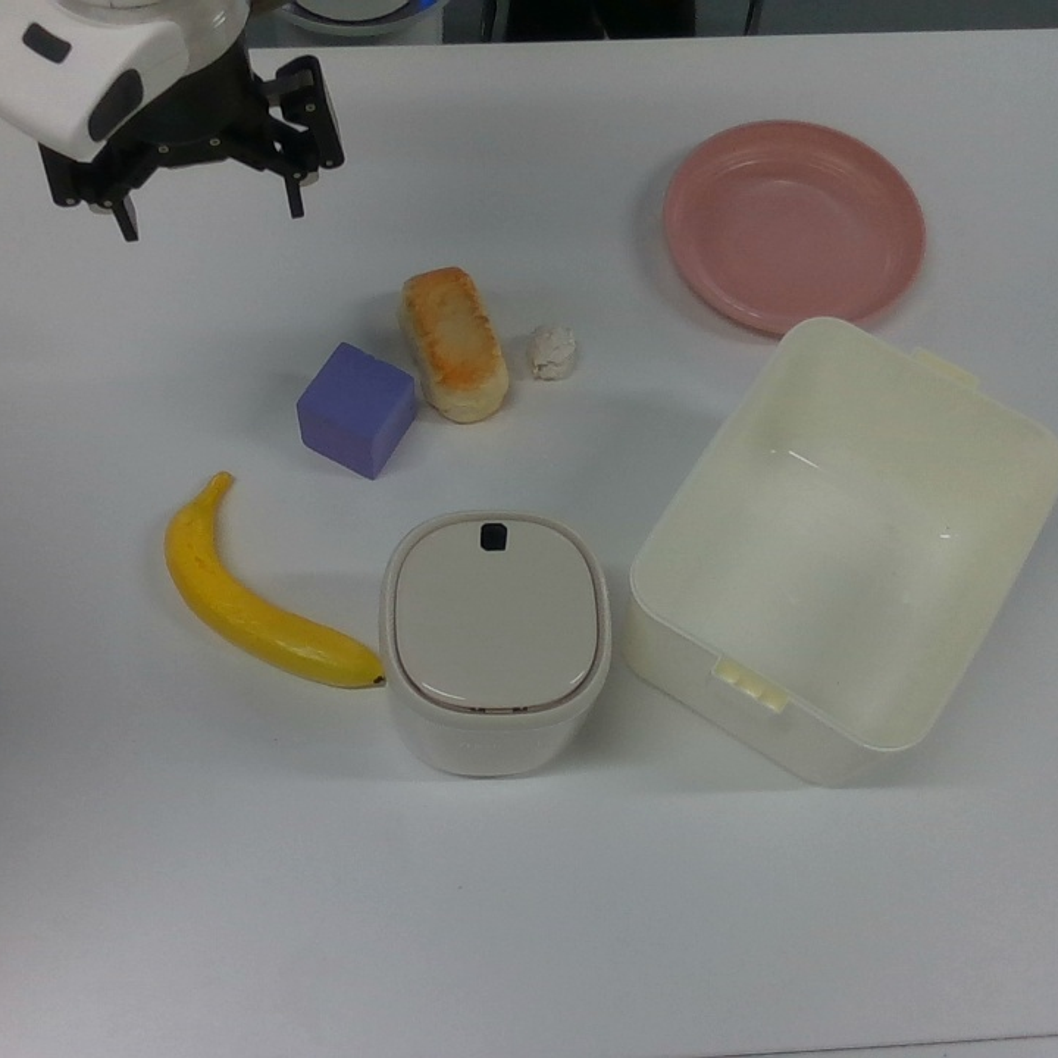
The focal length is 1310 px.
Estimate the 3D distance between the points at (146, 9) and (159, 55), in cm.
2.2
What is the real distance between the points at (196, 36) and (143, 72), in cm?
2.7
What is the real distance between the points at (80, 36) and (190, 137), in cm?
9.1
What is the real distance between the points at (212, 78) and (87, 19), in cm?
7.2
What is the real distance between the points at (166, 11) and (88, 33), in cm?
3.3
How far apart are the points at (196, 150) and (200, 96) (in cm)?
7.7
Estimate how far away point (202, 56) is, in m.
0.558
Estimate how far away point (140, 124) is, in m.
0.602
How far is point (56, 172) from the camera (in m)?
0.658
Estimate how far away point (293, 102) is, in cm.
65.2
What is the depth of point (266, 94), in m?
0.645
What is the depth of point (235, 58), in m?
0.592
